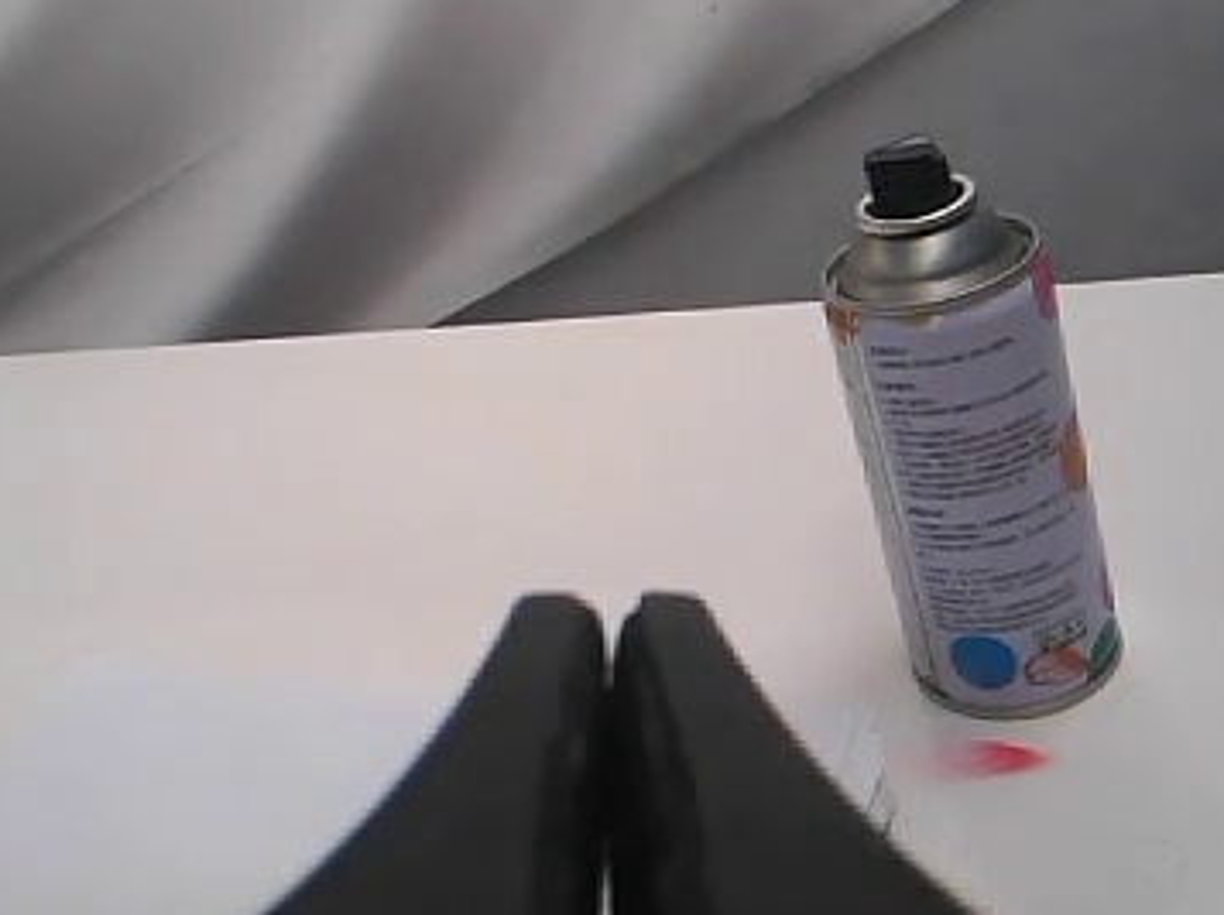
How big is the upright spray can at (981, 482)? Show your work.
Physical size ≈ 16.7 cm
Endpoints: (905, 140), (1034, 719)
Apparent size = √((1034 − 905)² + (719 − 140)²) = 593 px
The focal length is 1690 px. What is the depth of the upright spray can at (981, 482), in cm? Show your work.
Distance from the camera = focal length × physical size / apparent size = 1690 × 16.7 / 593 = 47.6 cm
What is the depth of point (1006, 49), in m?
0.947
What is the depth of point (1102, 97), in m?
0.944
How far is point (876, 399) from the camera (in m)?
0.448
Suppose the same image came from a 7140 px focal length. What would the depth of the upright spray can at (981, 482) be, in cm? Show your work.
Distance from the camera = focal length × physical size / apparent size = 7140 × 16.7 / 593 = 201.1 cm
